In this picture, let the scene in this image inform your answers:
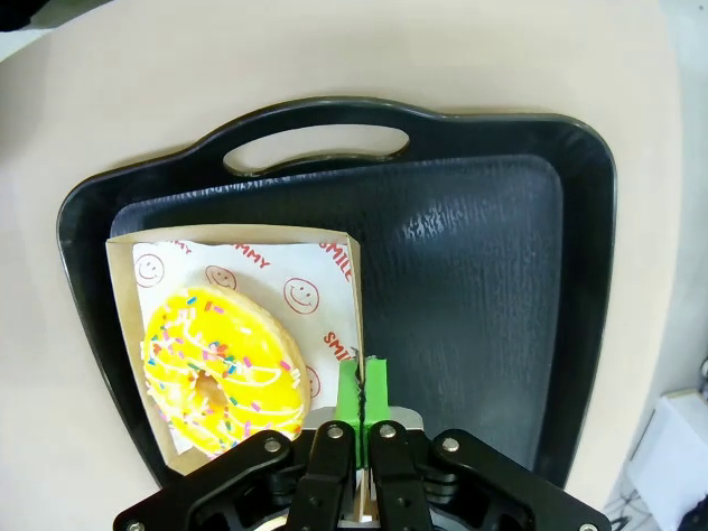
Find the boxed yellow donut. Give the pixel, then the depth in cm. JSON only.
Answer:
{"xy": [219, 371], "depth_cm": 17.7}

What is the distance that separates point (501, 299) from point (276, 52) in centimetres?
17.4

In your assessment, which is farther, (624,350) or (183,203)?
(624,350)

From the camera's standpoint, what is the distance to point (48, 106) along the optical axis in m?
0.179

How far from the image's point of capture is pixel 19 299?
0.715ft

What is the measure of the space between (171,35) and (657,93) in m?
0.273

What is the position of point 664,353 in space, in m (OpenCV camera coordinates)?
(1.247, 0.344, 1.269)

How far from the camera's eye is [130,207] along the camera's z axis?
0.641ft

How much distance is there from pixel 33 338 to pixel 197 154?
0.204 metres

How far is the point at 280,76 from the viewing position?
0.180 meters

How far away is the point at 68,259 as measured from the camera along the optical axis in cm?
18.0

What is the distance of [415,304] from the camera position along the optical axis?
0.698ft

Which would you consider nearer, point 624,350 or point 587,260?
point 587,260

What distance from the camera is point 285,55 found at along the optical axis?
6.98 inches

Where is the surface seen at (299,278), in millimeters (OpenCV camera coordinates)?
(-23, 6, 175)

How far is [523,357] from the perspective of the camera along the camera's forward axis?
0.225 meters

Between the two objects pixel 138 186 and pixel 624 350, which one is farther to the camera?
pixel 624 350

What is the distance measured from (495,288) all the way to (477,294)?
0.010 metres
